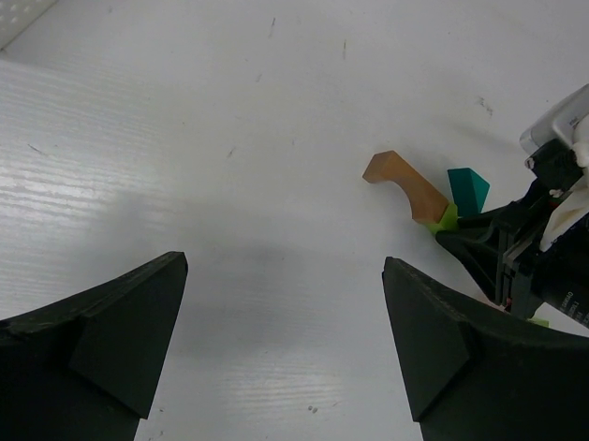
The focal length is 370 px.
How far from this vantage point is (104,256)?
229mm

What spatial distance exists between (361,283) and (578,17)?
44.1 cm

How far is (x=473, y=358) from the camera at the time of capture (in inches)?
2.84

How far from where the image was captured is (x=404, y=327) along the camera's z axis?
0.12 meters

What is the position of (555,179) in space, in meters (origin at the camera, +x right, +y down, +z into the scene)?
(0.136, -0.021, 0.188)

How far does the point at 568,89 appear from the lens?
44.0 cm

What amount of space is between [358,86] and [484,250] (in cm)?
16.7

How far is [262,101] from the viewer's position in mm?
273

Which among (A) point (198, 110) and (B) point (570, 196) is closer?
(B) point (570, 196)

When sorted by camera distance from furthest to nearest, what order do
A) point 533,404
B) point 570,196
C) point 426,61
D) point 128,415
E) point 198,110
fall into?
point 426,61 > point 198,110 > point 570,196 > point 128,415 > point 533,404

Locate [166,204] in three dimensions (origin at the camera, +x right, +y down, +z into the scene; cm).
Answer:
(-8.5, -1.1, 24.5)

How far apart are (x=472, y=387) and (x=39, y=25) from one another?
27.5 centimetres

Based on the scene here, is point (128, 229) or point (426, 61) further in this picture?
point (426, 61)

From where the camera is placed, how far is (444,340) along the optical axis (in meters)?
0.09

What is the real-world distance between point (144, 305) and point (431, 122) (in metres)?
0.31

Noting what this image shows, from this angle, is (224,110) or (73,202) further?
(224,110)

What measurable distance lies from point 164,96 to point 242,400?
0.22m

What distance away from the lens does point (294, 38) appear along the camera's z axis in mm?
284

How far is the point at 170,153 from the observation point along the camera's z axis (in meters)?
0.25

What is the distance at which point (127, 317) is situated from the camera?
0.10m

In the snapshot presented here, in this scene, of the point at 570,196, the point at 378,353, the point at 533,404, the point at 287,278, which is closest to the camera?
the point at 533,404

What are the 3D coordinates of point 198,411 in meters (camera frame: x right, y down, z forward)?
(-0.067, 0.134, 0.255)

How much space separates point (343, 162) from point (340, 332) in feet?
0.46
